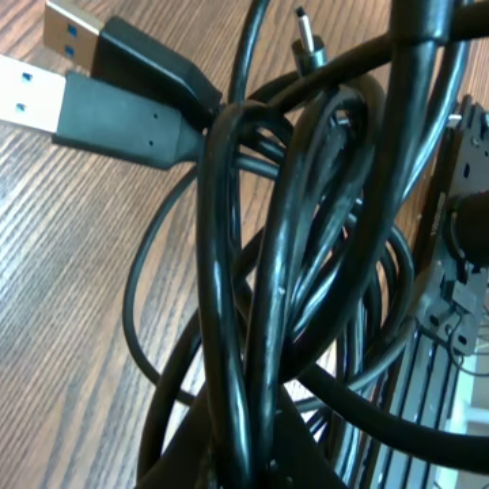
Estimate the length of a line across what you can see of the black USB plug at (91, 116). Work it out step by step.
Actual span ≈ 1.4 cm
Endpoints: (83, 148), (100, 82)
Span in pixels = √((100 - 83)² + (148 - 82)²) = 68 px
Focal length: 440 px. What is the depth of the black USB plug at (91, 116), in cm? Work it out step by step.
Distance = focal length · actual span / span in pixels = 440 · 1.4 / 68 = 9.1 cm
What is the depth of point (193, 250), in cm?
28.0
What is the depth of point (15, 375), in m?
0.22
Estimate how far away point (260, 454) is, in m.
0.07
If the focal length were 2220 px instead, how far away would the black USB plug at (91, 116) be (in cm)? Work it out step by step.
Distance = focal length · actual span / span in pixels = 2220 · 1.4 / 68 = 45.7 cm
